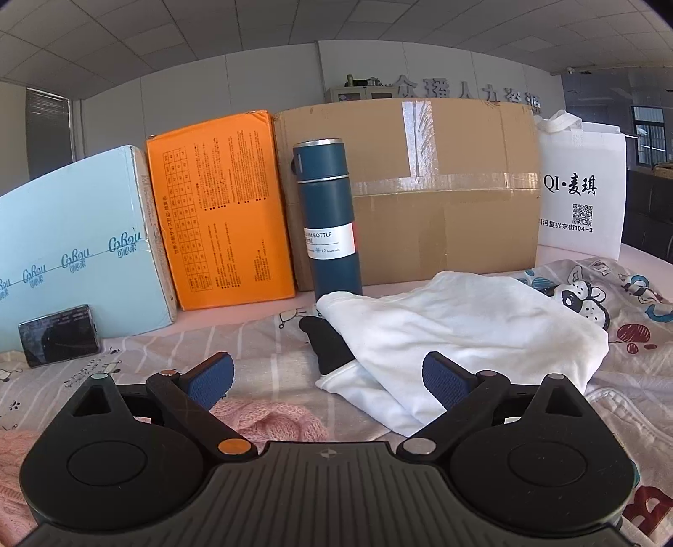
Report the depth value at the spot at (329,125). 16.0 in
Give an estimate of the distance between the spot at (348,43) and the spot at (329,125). 161.7 in
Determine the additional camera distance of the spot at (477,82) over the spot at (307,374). 133.8 in
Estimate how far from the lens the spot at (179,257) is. 18.1 in
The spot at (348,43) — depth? 129.6 in
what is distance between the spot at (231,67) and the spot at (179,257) 156.1 in
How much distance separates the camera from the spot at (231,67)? 126.7 in
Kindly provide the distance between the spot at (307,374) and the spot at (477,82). 202.4 in
